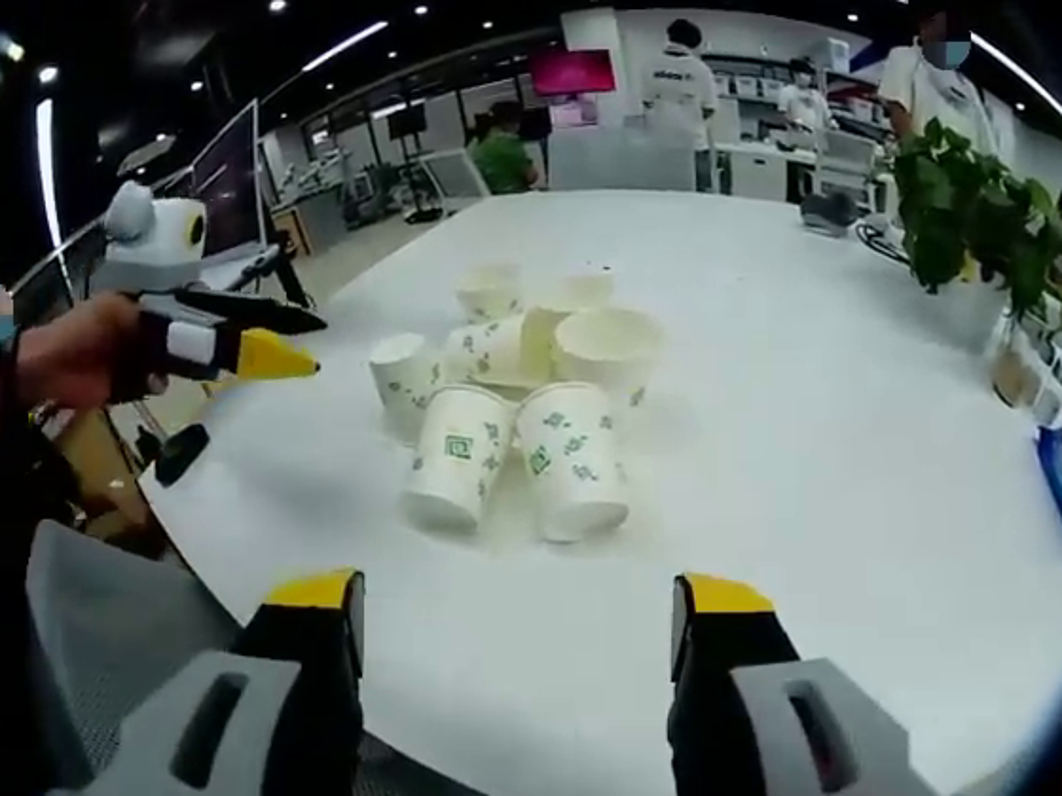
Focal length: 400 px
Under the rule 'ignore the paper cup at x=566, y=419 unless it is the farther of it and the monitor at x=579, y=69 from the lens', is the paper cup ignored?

yes

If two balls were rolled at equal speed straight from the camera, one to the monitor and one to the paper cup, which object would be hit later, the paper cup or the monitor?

the monitor

